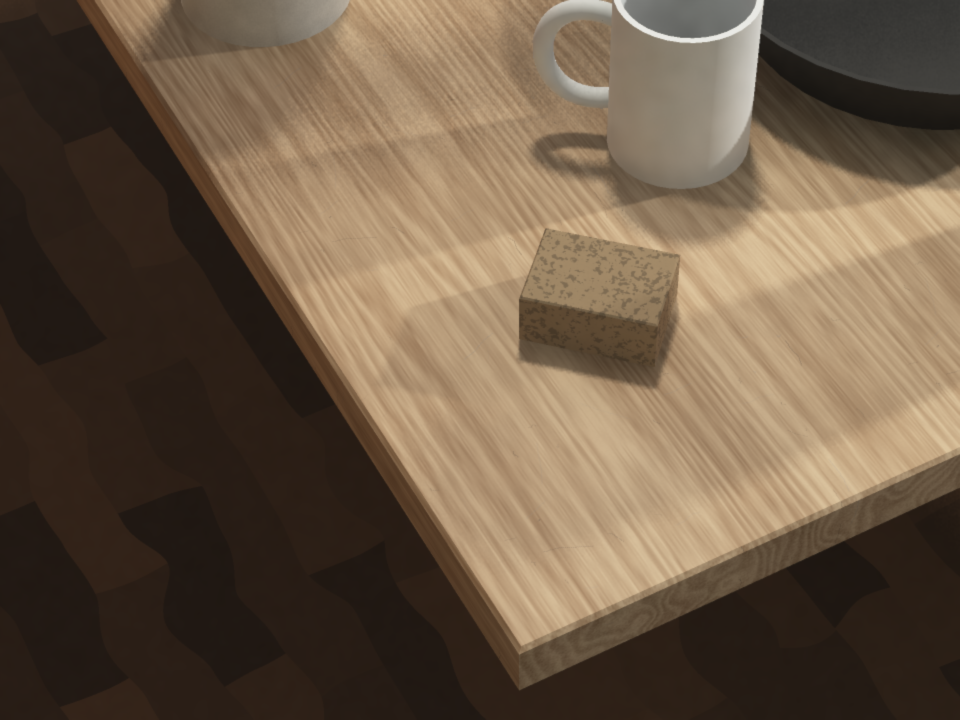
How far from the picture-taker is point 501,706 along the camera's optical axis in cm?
177.6

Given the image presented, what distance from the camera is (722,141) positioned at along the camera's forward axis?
3.504ft

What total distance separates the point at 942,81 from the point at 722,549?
1.001 feet

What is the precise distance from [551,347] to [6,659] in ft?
3.01

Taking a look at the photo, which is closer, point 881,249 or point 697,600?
point 697,600

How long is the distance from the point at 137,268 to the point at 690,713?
66.8 cm

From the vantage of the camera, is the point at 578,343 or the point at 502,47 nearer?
the point at 578,343

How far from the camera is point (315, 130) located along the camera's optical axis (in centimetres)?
111.3

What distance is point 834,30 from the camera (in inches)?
45.29

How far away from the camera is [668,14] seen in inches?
42.81

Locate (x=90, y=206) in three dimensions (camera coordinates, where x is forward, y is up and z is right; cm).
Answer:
(213.7, 14.2, -36.1)

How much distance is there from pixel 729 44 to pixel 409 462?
23.5 centimetres

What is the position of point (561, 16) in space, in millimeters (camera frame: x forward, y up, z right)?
(1055, 157, 37)

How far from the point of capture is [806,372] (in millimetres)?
1009

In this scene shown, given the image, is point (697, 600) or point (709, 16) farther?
point (709, 16)

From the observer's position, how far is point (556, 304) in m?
1.00

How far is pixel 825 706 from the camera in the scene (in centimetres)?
177.2
